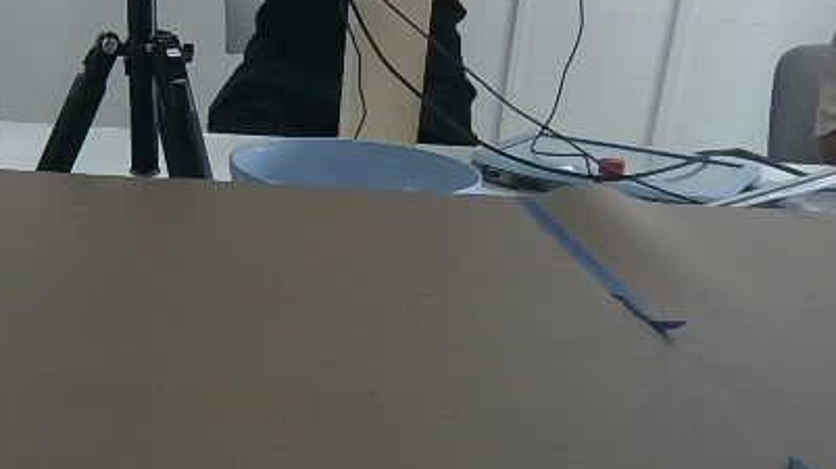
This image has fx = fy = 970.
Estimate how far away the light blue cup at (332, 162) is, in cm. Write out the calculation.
Actual size ≈ 19.6 cm
Edge pixels: (230, 157), (475, 170)
Apparent size = √((475 − 230)² + (170 − 157)²) = 245 px
Depth = focal length × actual size / apparent size = 970 × 19.6 / 245 = 77.6 cm
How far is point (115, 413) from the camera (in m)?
0.344
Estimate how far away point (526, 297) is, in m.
0.485
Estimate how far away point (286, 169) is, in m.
0.790
